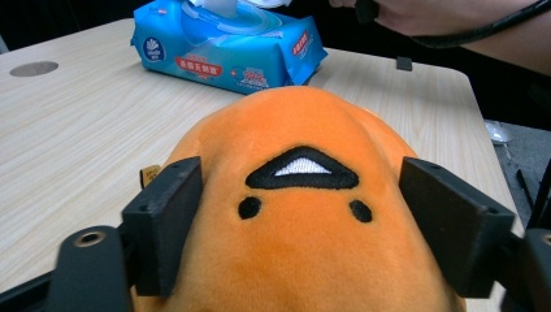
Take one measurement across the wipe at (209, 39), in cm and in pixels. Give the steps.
Actual size ≈ 21.1 cm
Edges: (136, 22), (317, 64)
Apparent size = sqrt((317 - 136)^2 + (64 - 22)^2) = 186 px
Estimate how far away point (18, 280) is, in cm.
14.8
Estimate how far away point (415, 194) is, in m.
0.087
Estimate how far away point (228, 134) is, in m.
0.099
